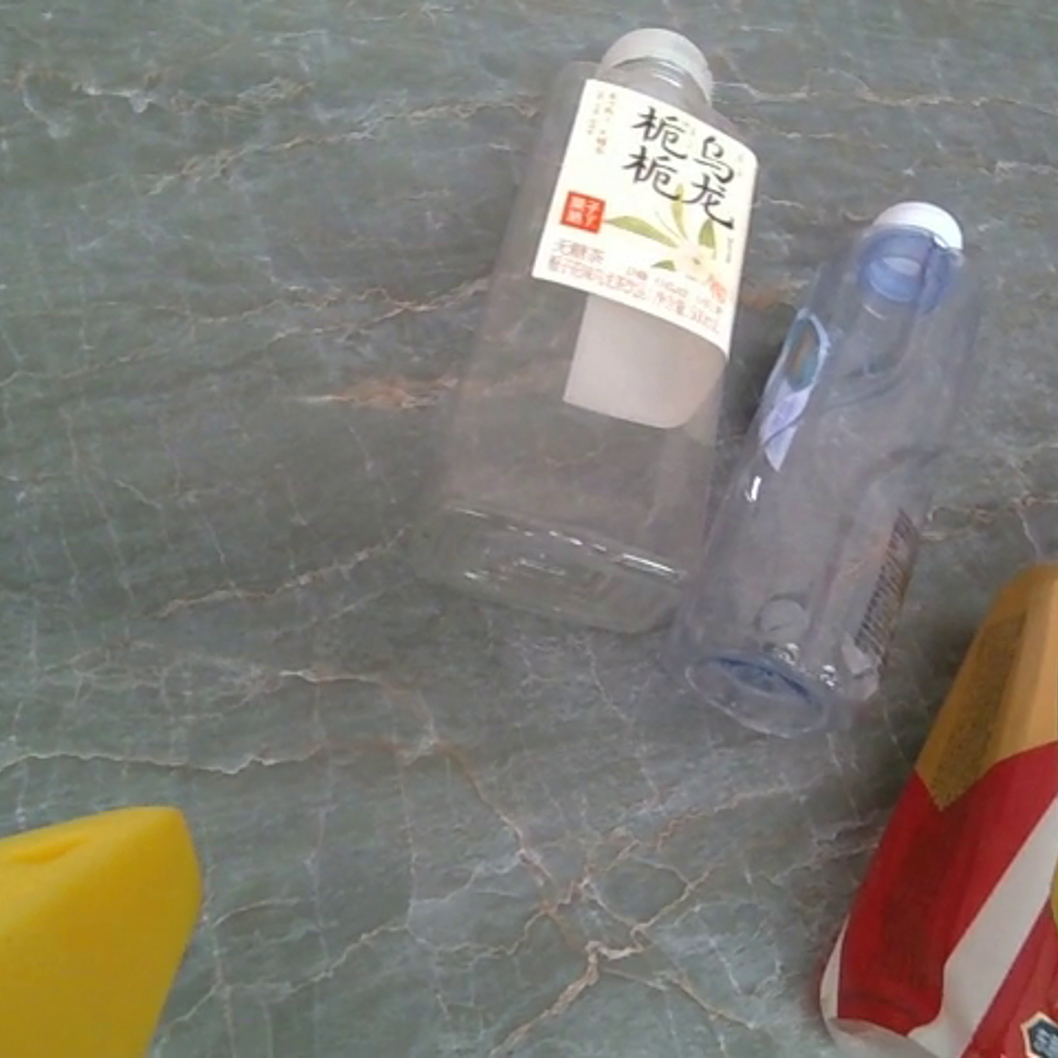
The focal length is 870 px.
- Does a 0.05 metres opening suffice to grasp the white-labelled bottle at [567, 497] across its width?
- No
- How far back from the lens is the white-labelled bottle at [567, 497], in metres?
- 0.203 metres
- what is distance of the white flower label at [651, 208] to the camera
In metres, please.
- 0.240 metres
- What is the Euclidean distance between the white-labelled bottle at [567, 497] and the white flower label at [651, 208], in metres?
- 0.092 metres
